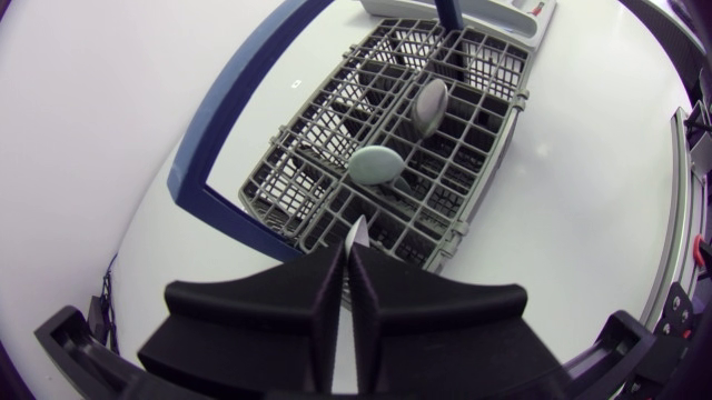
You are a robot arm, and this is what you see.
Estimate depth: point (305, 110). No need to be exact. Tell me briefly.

It's about 20 centimeters away.

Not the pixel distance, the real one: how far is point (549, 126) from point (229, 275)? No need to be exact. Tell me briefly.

Just about 45 centimeters.

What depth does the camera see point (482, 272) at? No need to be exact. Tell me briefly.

It's about 20 centimeters away.

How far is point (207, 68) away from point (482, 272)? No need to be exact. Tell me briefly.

Close to 68 centimeters.

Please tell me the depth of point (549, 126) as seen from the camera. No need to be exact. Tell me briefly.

Depth: 22 centimeters.

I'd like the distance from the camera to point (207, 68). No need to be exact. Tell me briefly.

It's about 52 centimeters away.

